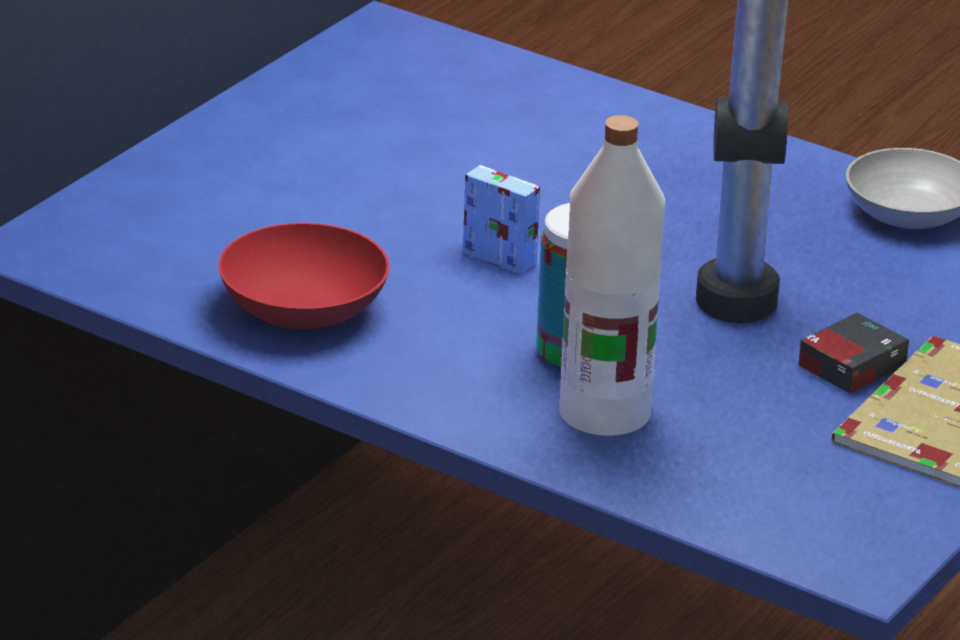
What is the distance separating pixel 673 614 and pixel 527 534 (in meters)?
0.231

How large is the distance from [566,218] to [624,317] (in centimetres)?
15.9

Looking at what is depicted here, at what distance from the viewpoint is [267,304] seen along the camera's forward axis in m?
3.435

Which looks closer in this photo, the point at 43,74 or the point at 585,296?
the point at 585,296

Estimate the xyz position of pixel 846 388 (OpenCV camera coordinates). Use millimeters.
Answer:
(355, 66, 3423)

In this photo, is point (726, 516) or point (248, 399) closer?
point (726, 516)

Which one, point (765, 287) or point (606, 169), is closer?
point (606, 169)

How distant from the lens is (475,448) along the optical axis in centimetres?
331.9

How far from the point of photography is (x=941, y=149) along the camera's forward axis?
5.157m

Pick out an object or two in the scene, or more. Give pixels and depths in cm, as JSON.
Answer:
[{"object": "box", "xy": [501, 219], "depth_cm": 358.2}]

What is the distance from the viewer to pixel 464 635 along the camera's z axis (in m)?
4.093

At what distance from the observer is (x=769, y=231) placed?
3.692 metres

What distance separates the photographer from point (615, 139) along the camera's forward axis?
10.552 feet

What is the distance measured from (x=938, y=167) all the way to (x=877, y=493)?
60.0cm

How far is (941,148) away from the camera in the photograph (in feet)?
16.927

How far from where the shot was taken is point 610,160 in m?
3.225

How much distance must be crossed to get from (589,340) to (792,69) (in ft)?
7.010

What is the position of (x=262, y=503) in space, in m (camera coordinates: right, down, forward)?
(-0.263, 0.222, 4.280)
